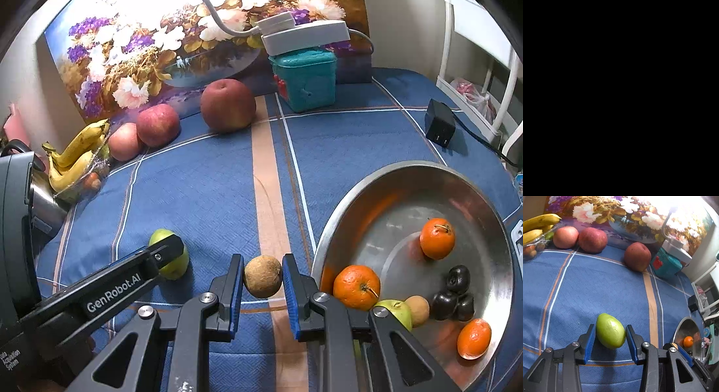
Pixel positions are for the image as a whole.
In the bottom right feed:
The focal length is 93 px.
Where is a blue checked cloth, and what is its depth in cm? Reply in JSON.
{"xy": [577, 289], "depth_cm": 16.5}
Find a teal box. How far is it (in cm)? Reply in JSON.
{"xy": [665, 263], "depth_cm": 22.4}
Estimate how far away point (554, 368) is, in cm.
5.2
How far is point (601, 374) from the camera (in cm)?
11.7
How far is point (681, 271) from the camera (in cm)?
40.8
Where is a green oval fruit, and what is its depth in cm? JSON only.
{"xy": [610, 332], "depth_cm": 11.4}
